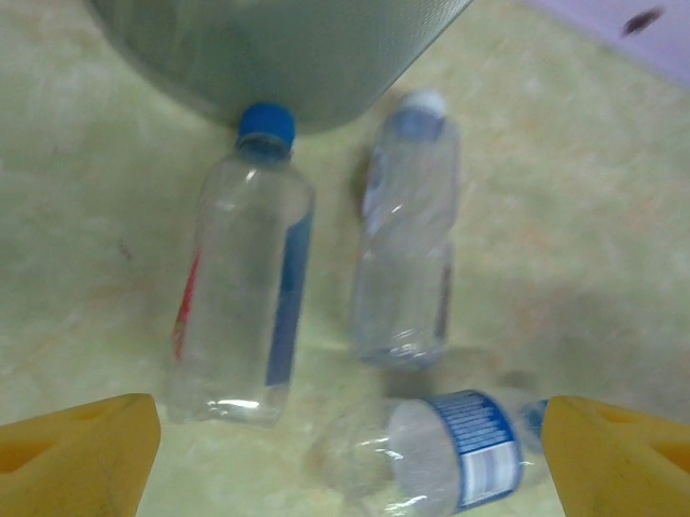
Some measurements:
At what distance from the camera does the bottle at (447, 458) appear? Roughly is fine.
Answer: 19 centimetres
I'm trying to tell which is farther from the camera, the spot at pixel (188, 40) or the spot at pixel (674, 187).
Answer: the spot at pixel (674, 187)
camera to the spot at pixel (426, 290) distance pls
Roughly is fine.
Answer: 22 centimetres
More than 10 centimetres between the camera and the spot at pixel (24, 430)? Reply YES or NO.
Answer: NO
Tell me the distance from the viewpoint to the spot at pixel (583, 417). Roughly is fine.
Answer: 8 centimetres
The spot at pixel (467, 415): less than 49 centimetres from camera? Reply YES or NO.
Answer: YES
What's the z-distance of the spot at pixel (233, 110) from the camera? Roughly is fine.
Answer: 25 centimetres
